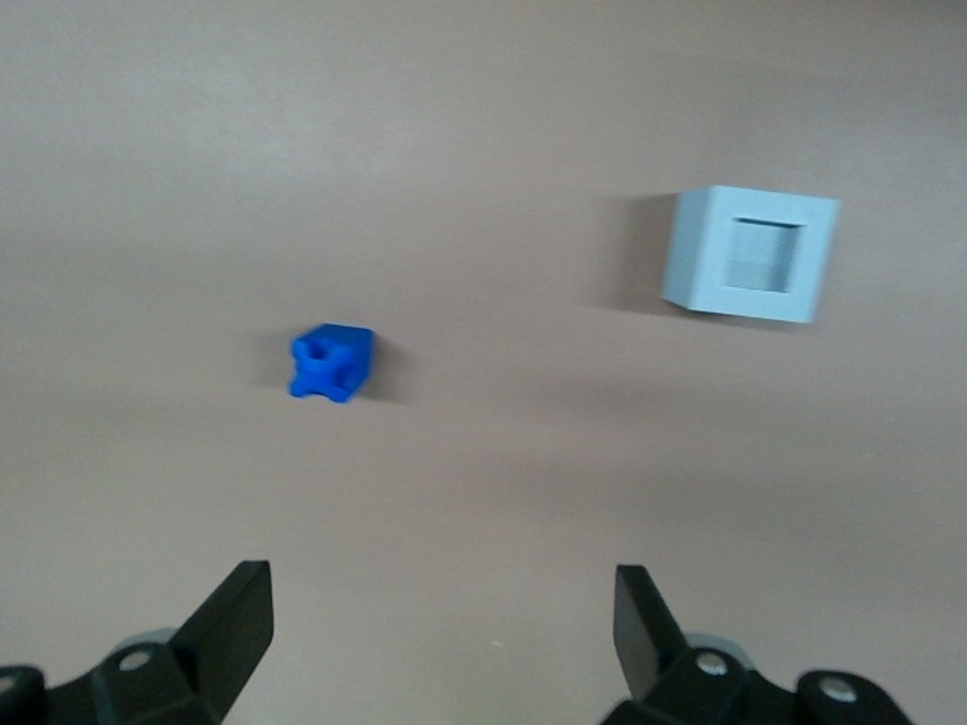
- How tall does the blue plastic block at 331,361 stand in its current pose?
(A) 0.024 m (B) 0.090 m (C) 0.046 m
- B
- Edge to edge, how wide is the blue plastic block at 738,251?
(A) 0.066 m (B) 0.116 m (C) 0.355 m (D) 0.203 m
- B
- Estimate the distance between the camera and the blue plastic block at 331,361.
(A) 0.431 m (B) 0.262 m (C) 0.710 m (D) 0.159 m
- A
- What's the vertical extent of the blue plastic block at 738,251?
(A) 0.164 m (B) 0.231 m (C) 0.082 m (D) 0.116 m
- C
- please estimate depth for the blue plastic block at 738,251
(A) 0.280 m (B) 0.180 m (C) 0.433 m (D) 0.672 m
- C
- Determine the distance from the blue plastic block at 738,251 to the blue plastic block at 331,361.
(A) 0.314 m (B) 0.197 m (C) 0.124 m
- A
